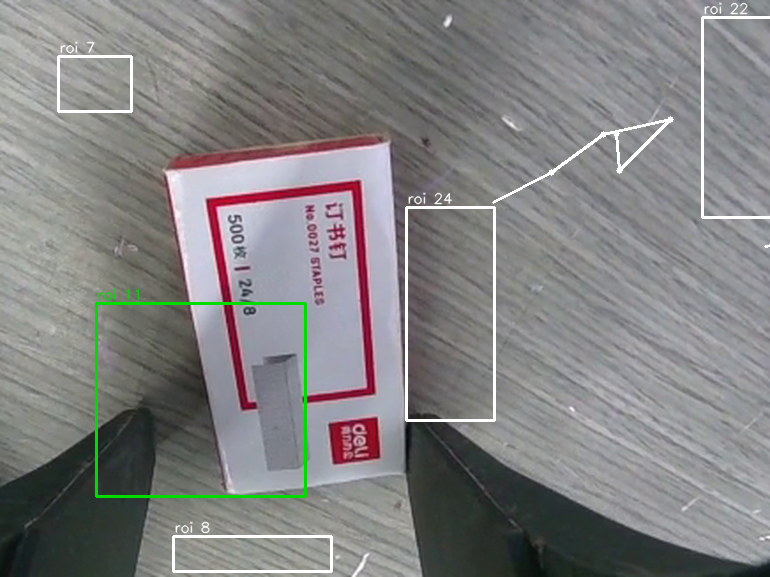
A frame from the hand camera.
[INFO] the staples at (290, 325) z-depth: 13 cm
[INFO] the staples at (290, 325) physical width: 4 cm
